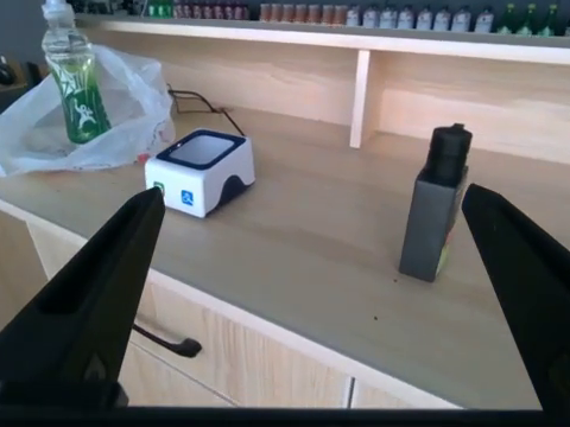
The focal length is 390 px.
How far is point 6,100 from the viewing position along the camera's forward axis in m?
0.903

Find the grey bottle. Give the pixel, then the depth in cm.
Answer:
[436, 208], 32.6 cm

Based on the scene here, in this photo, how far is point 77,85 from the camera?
592 millimetres

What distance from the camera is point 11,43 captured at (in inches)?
32.61

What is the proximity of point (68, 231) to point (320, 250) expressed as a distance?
0.290 m

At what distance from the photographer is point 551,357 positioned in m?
0.080

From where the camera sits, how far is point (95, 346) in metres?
0.077

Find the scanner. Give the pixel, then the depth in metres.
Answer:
(201, 172), 0.437 metres

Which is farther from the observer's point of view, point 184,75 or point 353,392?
point 184,75

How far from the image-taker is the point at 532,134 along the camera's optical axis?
597 mm

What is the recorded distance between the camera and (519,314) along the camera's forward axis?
92mm

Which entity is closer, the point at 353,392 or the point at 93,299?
the point at 93,299

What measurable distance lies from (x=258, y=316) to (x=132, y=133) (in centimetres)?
39.5

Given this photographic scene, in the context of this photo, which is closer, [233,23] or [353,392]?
[353,392]

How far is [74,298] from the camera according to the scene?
8.2cm

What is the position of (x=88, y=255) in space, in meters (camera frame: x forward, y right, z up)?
(0.088, -0.044, -0.010)

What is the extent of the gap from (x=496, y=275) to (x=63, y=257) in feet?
1.660

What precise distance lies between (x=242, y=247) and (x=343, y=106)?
0.439 m

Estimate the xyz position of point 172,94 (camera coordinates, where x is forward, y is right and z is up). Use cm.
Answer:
(92.9, -26.5, 28.2)
